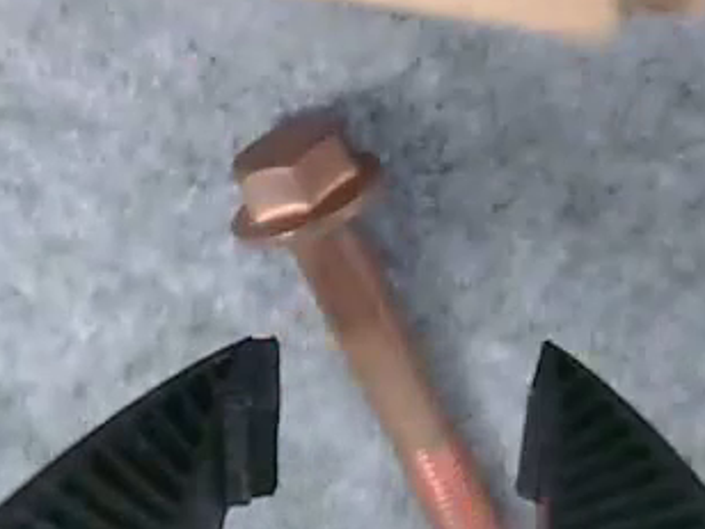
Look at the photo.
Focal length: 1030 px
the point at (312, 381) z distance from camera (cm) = 15
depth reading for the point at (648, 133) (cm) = 14
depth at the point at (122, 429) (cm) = 11
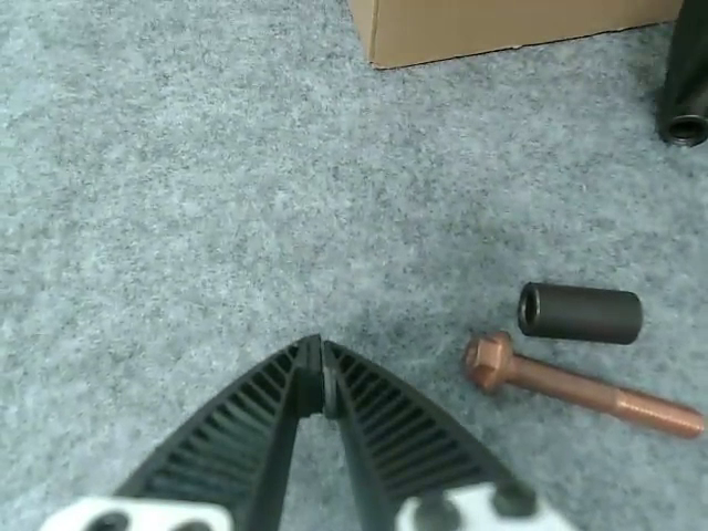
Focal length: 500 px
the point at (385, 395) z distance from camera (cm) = 11
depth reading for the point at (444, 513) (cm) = 8
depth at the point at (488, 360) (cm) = 15
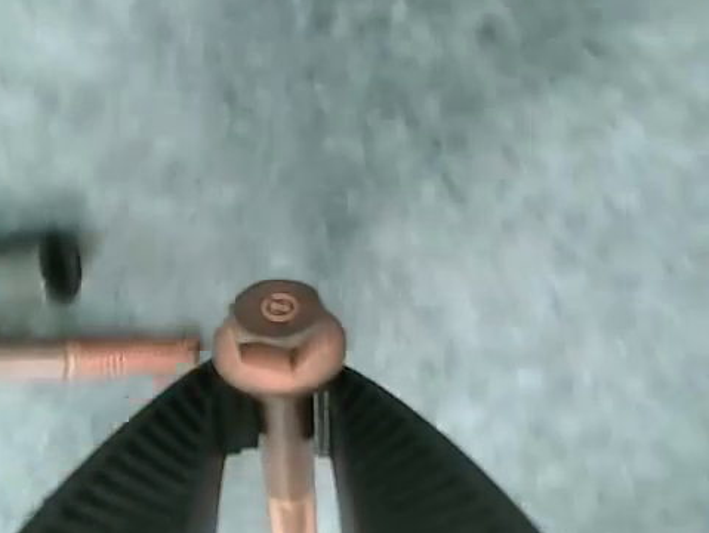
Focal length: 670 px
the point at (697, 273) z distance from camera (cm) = 16
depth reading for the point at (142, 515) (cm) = 9
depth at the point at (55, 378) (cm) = 16
